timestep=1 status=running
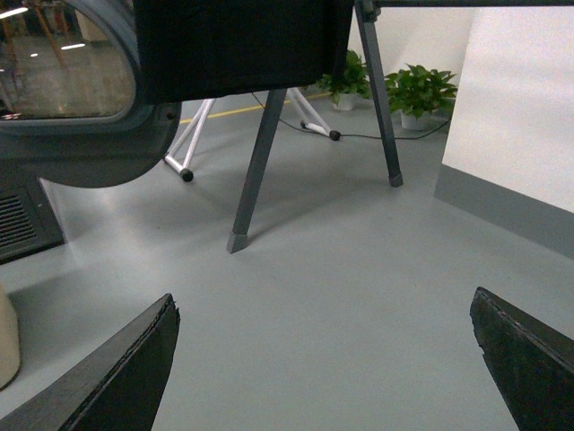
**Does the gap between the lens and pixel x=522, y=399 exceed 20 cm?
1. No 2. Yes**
1. No

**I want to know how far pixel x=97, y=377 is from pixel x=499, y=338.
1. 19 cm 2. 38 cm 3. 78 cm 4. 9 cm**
4. 9 cm

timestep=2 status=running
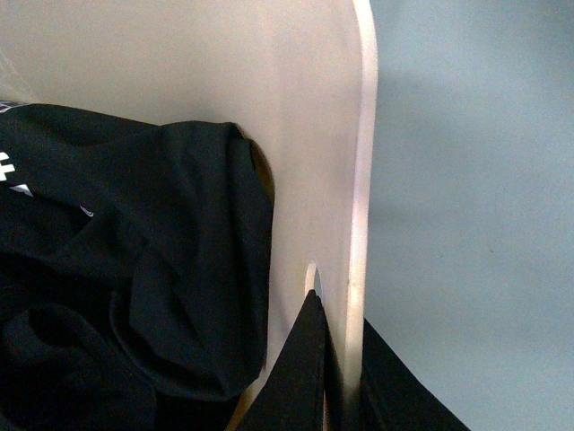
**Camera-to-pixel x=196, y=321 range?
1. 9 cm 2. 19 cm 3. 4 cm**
2. 19 cm

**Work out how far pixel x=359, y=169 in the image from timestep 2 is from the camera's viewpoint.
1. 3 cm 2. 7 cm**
2. 7 cm

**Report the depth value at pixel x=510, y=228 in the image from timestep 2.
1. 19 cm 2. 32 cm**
2. 32 cm

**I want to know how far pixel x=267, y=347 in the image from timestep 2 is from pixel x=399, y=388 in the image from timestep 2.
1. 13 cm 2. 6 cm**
1. 13 cm

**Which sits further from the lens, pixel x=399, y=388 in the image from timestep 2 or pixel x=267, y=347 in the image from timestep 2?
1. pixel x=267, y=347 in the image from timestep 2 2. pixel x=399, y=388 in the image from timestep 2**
1. pixel x=267, y=347 in the image from timestep 2

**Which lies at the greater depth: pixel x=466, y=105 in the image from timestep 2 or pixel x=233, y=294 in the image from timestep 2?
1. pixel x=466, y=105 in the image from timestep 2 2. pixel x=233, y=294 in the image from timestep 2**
1. pixel x=466, y=105 in the image from timestep 2

